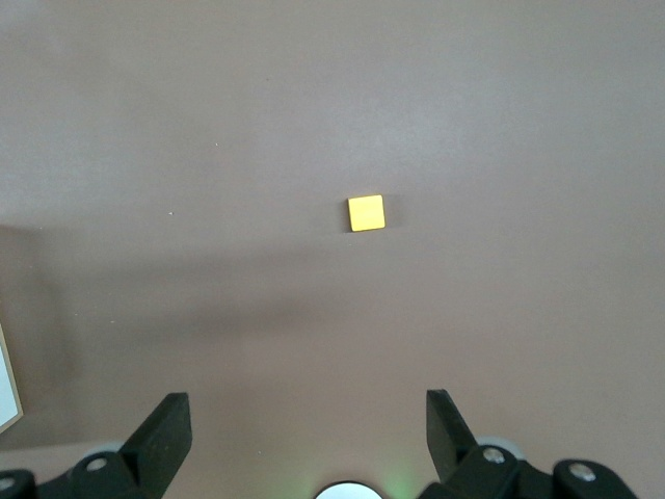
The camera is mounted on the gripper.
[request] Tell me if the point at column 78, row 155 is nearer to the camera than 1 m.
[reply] Yep.
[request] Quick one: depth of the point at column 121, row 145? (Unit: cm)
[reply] 65 cm.
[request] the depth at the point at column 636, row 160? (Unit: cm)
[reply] 64 cm.
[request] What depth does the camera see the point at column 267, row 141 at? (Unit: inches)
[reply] 25 in.
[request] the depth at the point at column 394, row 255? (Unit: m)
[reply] 0.67 m.
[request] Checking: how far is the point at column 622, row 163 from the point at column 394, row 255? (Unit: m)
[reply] 0.40 m.
